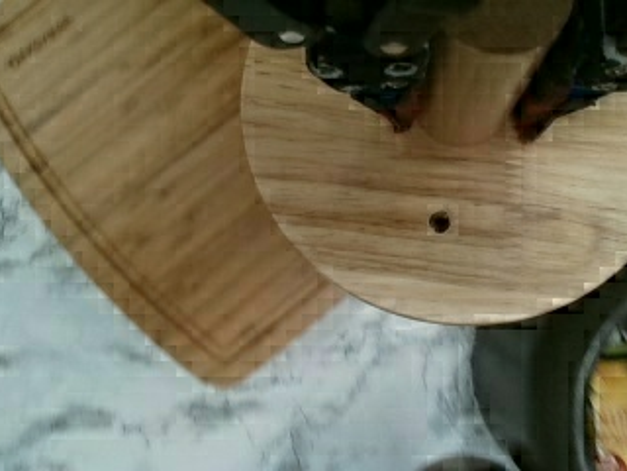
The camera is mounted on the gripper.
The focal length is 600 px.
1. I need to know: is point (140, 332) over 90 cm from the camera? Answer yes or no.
No
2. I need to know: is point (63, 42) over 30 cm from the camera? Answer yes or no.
Yes
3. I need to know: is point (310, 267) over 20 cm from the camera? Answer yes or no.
Yes
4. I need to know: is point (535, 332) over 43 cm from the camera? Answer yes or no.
No
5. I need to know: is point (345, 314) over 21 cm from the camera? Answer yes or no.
Yes
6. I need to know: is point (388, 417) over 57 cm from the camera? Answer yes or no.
No
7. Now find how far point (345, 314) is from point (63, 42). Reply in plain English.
roughly 25.2 cm
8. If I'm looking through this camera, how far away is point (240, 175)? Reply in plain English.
The depth is 38.6 cm.
